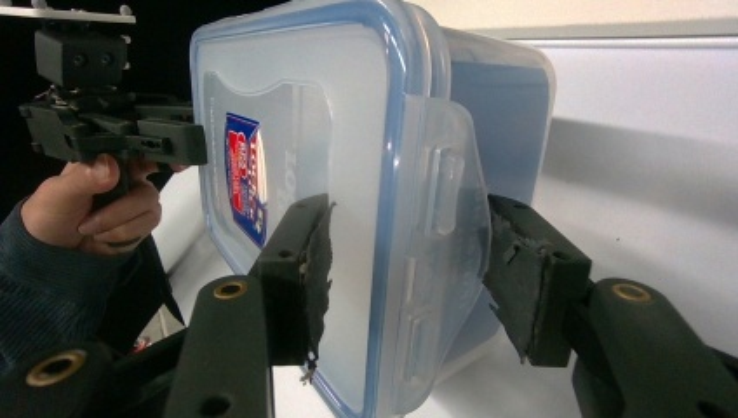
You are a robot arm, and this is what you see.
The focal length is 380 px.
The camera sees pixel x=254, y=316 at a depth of 6cm.
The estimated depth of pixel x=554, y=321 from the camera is 7cm.
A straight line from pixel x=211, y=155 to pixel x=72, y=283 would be 16cm long.
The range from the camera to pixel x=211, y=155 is 23cm.
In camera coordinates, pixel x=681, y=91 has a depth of 16cm.
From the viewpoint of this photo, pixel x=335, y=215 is 11cm away.
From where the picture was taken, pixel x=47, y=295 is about 28cm away.
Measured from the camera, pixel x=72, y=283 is 28cm away.
